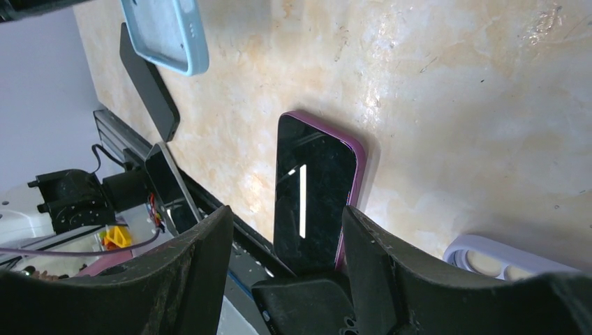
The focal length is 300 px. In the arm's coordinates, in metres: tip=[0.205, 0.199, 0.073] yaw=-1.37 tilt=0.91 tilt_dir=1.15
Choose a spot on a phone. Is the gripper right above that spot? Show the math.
Phone: pixel (321, 153)
Where the gripper would land: (353, 180)
Gap right in the image ≈ -0.025 m
Gap up in the image ≈ 0.010 m
Image right, in the arm's axes = (cos(yaw), sin(yaw)) = (cos(-1.37), sin(-1.37)) = (0.199, -0.980)
Image up, in the arm's axes = (-sin(yaw), cos(yaw)) = (0.980, 0.199)
Move = gap right × image right + gap up × image up = -0.025 × (0.199, -0.980) + 0.010 × (0.980, 0.199) = (0.005, 0.026) m
Target = tip + move = (0.205, 0.199) + (0.005, 0.026) = (0.210, 0.225) m
Distance to move = √(0.005² + 0.026²) = 0.026 m
Lined up (within 0.02 m)? 0.026 ≥ 0.02, so no
